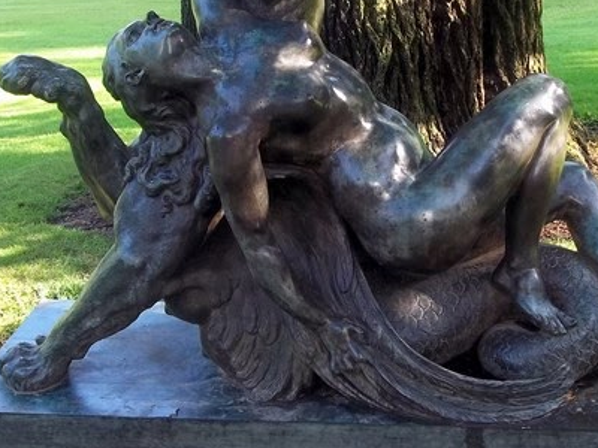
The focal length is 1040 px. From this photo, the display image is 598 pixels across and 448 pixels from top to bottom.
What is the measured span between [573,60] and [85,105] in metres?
7.97

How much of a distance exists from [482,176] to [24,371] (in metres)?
1.73

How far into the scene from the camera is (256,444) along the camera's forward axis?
347cm

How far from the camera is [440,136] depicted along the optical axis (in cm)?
565

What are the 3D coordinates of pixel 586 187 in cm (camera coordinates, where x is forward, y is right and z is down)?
(343, 96, -12)

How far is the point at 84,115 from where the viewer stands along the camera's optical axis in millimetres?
3514

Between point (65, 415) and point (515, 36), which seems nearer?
point (65, 415)

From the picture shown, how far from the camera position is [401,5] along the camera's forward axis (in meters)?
5.27

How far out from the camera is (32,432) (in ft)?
11.7

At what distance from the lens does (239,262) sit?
3.53 m

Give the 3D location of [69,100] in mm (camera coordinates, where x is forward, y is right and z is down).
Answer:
(3481, -765, -412)

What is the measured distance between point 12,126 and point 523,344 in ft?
23.7

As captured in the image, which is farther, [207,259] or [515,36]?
[515,36]

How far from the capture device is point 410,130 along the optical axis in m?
3.42

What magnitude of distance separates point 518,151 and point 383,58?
2275 mm

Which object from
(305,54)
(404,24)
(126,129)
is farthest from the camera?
(126,129)

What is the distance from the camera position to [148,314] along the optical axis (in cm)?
427

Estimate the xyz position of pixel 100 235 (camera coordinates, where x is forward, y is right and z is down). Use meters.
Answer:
(6.23, -1.18, 0.07)

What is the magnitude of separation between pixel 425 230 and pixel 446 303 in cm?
35

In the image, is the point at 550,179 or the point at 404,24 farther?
the point at 404,24

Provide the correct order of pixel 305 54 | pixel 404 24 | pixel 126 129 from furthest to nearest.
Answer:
pixel 126 129 → pixel 404 24 → pixel 305 54

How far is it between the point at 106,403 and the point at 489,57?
3.13m

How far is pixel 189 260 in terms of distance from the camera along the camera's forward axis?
3498 mm
